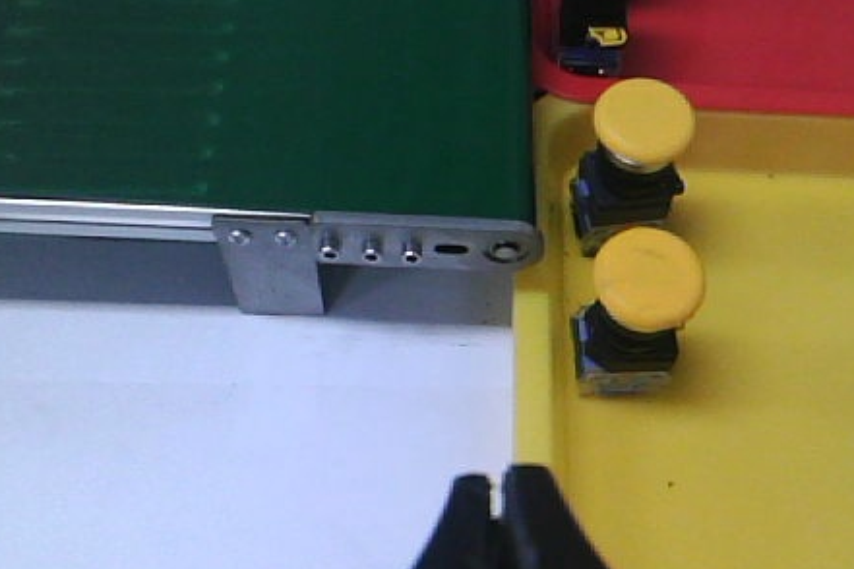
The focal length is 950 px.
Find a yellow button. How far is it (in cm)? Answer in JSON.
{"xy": [645, 273], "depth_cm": 31.4}
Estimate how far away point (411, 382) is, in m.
0.374
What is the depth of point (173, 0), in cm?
36.6
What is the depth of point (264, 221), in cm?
32.6
